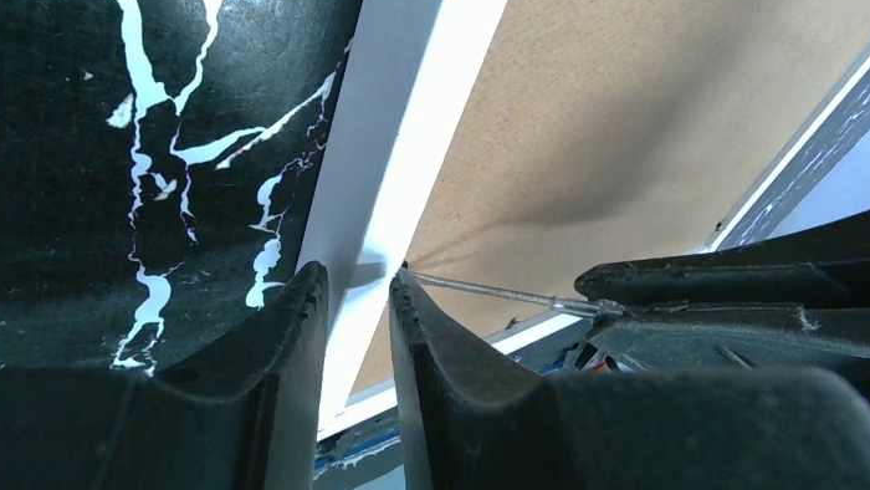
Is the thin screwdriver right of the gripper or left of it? right
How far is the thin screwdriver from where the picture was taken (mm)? 176
